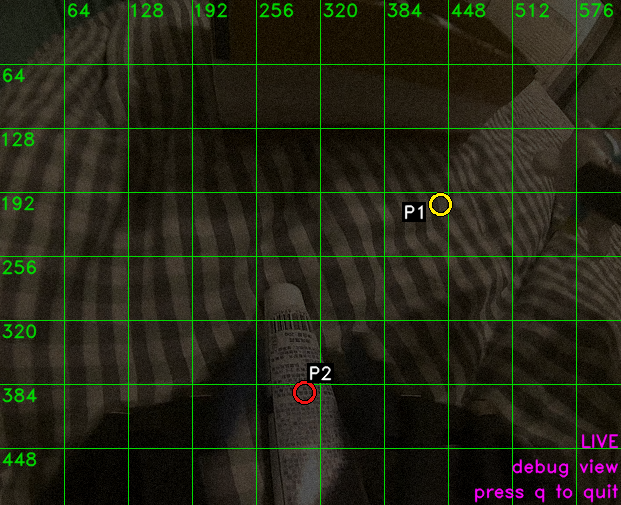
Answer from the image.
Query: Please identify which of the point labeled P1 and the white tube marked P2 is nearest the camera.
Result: The white tube marked P2 is in front.
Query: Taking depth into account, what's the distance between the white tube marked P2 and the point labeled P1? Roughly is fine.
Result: Around 6 inches.
